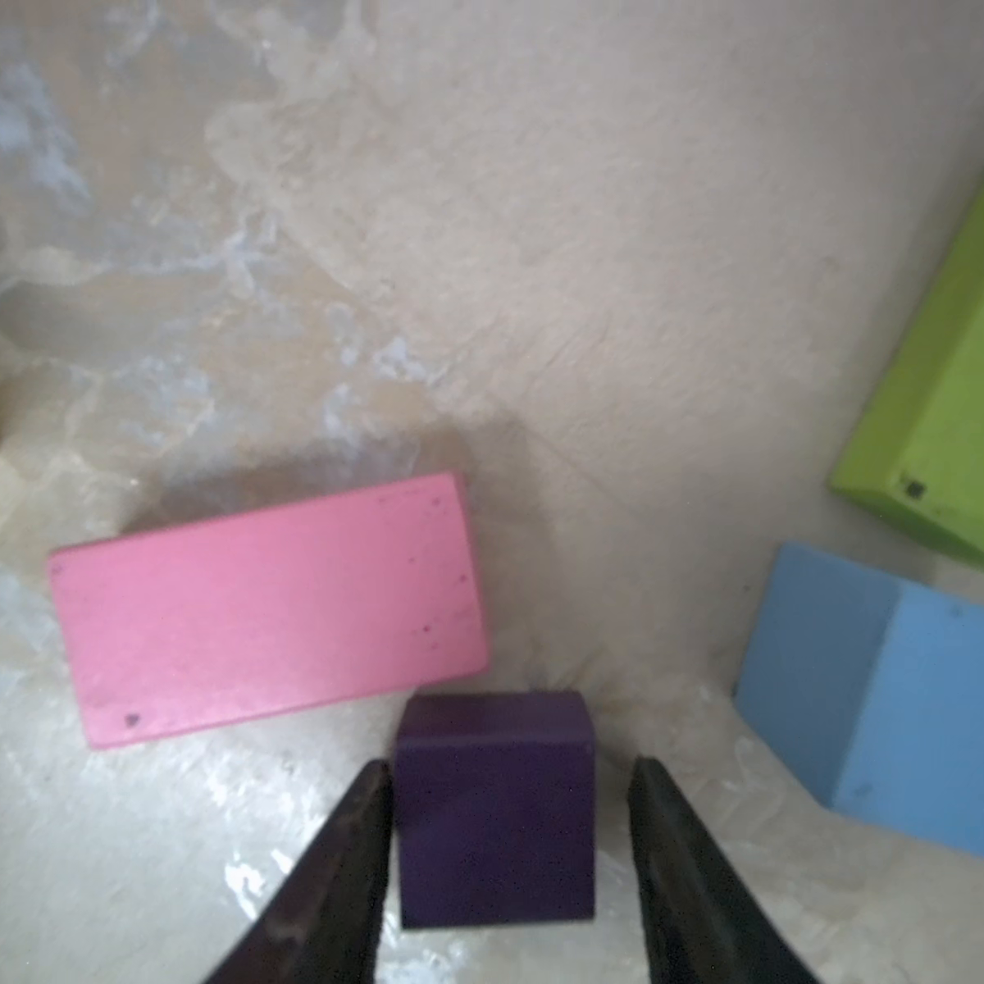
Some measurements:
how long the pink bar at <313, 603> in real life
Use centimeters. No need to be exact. Somewhere around 6 cm.
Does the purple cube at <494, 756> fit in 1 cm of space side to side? Nope.
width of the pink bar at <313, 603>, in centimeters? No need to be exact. 3 cm wide.
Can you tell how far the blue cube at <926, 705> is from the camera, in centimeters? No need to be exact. It's roughly 7 cm from the lens.
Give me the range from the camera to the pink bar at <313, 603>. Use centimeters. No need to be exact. Roughly 8 cm from the viewpoint.
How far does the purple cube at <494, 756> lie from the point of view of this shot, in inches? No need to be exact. I'd say 3 in.
